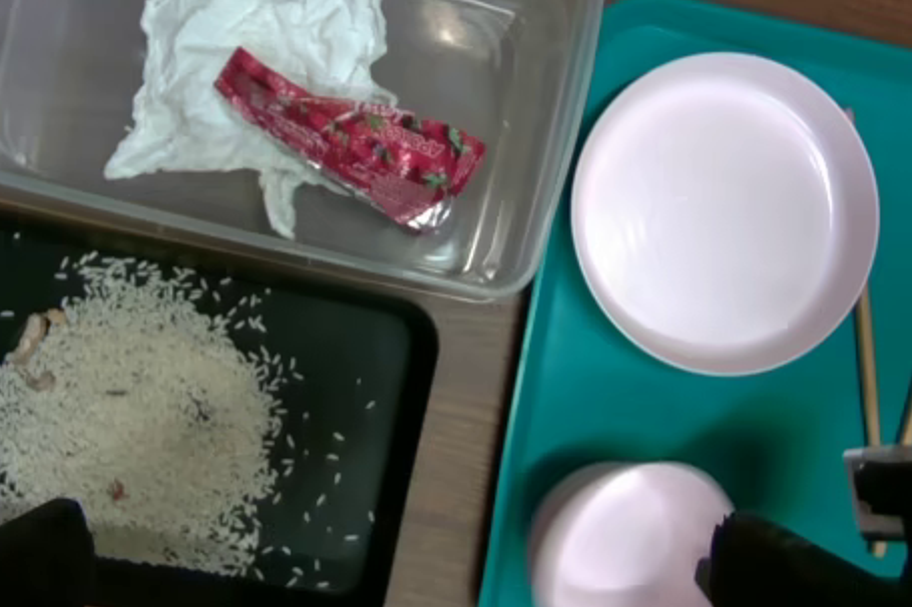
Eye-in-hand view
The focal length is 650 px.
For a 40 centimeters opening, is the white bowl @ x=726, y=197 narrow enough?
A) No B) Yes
B
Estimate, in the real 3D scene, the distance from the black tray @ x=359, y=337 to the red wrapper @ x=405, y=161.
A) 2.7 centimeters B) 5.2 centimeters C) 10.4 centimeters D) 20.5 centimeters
C
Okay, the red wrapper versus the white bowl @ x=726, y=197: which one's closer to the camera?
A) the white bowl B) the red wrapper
B
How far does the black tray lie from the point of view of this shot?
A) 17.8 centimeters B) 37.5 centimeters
B
